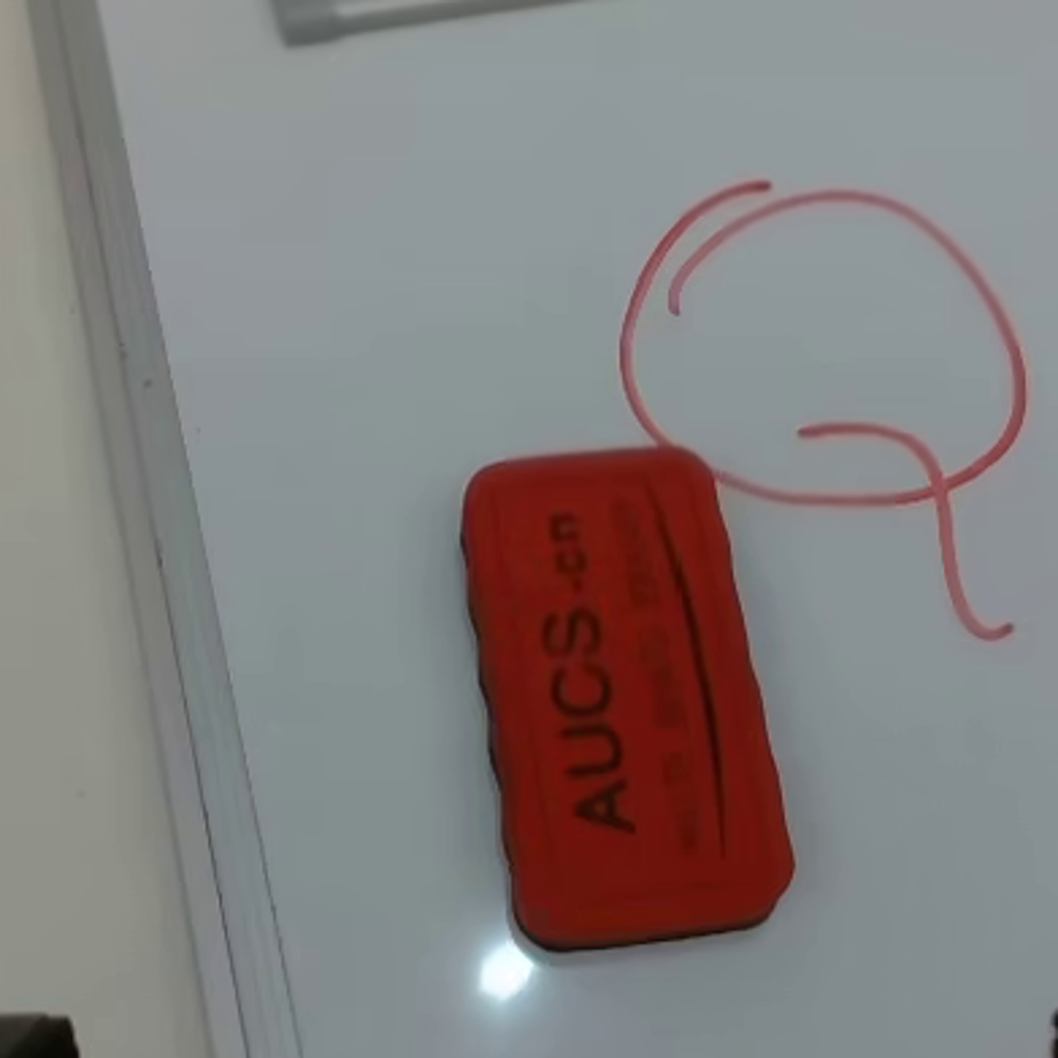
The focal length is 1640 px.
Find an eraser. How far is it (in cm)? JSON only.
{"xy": [621, 704], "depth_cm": 35.1}
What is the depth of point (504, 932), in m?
0.35
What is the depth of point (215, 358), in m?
0.40
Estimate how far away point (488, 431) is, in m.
0.40
